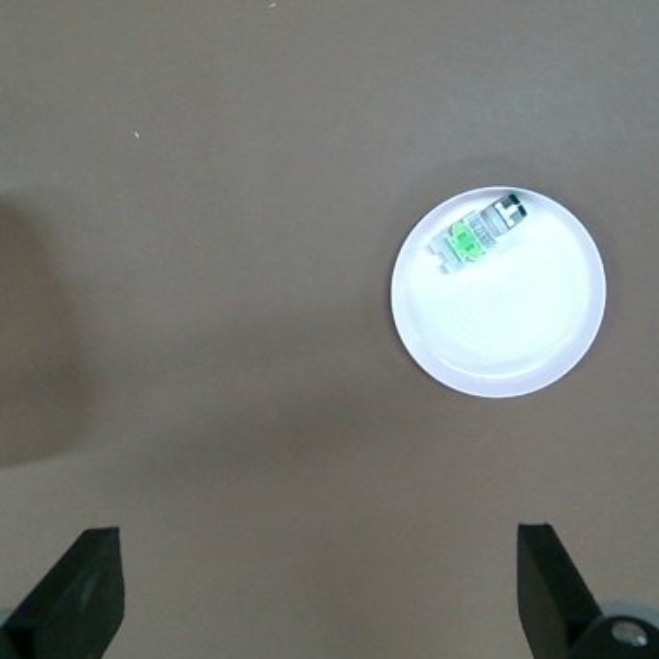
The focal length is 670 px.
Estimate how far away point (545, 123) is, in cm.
57.7
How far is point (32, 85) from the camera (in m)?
0.61
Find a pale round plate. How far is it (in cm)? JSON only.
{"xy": [502, 326], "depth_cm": 60.1}
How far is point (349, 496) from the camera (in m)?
0.63
